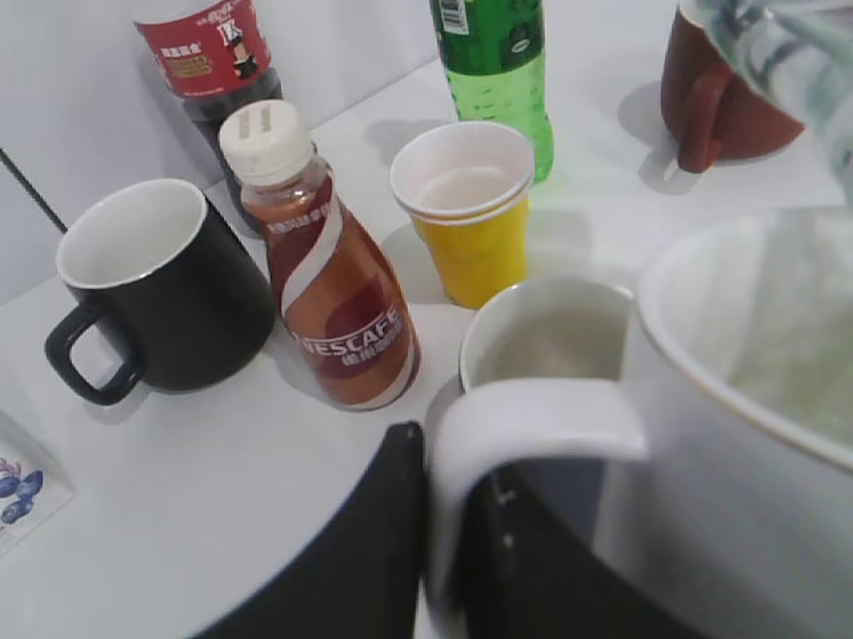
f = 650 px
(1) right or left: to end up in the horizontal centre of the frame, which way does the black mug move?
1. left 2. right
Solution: 2
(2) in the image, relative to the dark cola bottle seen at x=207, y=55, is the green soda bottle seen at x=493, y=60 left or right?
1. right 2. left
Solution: 1
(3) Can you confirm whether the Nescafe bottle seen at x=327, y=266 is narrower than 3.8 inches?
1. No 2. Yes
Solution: 2
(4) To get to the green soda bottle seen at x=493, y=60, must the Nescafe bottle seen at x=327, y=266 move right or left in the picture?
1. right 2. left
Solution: 1
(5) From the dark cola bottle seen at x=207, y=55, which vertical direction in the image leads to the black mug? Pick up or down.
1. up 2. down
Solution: 2
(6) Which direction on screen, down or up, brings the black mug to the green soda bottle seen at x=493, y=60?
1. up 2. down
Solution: 1
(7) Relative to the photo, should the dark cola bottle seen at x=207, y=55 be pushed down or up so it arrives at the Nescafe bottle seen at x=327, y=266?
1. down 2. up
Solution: 1
